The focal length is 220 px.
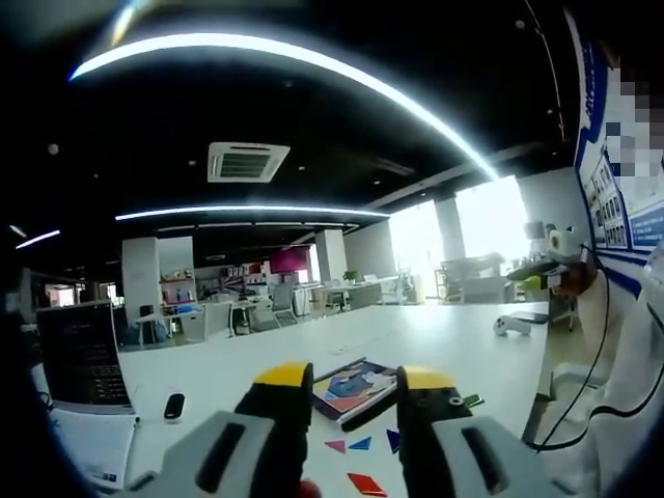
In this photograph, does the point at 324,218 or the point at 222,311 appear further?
the point at 324,218

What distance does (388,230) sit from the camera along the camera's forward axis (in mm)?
5042

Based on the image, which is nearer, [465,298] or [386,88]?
[386,88]

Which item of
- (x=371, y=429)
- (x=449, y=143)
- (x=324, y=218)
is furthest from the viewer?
(x=324, y=218)

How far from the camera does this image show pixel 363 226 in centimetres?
526.3

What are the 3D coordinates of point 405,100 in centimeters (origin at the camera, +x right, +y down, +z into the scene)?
(53.4, -151.2, 155.7)

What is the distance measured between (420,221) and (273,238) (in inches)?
135.19

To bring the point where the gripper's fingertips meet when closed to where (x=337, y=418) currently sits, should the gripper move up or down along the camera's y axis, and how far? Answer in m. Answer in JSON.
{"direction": "down", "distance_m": 0.203}

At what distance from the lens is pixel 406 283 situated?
177.09 inches

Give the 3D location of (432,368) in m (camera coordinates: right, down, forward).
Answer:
(0.202, 0.252, 0.452)

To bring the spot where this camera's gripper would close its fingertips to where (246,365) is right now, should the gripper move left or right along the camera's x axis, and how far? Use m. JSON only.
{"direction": "left", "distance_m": 0.325}

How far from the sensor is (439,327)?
2.508ft

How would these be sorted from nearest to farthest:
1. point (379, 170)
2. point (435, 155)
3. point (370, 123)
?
point (370, 123) < point (435, 155) < point (379, 170)

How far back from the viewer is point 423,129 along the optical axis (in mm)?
2355

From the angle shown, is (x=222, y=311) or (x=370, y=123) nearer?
(x=222, y=311)

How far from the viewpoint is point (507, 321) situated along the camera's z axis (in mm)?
518

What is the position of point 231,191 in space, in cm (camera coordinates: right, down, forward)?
(-188.7, -117.5, 307.4)

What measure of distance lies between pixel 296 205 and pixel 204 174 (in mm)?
1883

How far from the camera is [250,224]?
455.7cm

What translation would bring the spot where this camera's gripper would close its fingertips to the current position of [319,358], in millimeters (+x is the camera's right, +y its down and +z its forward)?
(-88, 252, 522)

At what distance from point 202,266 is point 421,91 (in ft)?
18.223

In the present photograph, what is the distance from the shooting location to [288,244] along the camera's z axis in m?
4.928

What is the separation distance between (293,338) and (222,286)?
4.687 metres

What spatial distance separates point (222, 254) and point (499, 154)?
20.436 feet

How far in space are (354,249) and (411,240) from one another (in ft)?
4.507

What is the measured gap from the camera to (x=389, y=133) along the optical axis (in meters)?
2.438

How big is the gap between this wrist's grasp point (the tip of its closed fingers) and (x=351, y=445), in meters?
0.246
